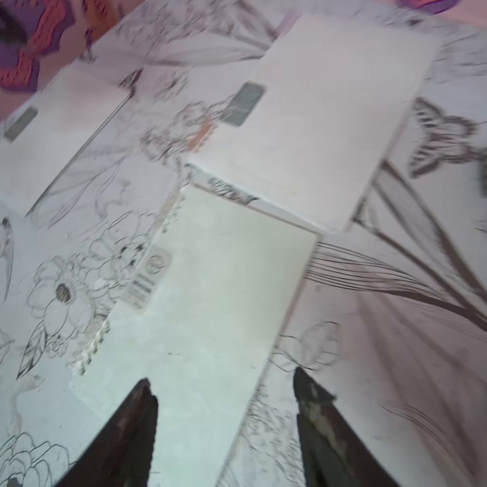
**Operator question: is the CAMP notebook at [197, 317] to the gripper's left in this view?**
Yes

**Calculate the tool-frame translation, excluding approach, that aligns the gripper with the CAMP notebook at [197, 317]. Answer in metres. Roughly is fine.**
0.03 m left / 0.08 m down

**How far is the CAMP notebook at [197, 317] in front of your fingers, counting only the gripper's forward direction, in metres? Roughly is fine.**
~0.13 m

